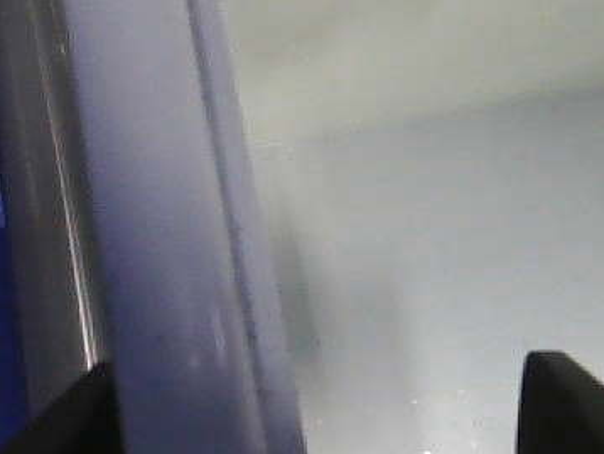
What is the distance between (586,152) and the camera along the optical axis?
33.0cm

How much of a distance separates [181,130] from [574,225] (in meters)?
0.251

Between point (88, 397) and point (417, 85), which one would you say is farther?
point (417, 85)

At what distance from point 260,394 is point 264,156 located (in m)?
0.233

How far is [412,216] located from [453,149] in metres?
0.032

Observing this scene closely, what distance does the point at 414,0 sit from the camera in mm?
230

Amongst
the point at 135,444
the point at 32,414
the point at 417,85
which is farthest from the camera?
the point at 417,85

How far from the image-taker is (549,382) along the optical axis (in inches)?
4.22

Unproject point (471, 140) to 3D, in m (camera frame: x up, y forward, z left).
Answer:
(0.034, 0.327, -0.067)

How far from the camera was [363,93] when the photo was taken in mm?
287

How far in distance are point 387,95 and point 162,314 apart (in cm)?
20.8

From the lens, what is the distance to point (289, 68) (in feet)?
0.845

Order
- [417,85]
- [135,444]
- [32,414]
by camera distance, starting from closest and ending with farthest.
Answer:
[135,444] → [32,414] → [417,85]

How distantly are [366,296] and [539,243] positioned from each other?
7.1 cm

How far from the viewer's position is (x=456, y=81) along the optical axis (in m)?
0.295

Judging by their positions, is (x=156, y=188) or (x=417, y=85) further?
(x=417, y=85)

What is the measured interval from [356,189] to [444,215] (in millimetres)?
35

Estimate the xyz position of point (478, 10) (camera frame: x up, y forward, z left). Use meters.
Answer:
(0.064, 0.243, -0.052)

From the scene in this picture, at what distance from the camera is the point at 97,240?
0.100 m

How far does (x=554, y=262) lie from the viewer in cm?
31.9

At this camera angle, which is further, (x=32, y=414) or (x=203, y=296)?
(x=32, y=414)

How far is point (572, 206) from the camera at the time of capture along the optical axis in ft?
1.067

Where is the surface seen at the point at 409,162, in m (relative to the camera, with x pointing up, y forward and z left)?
(0.025, 0.324, -0.042)
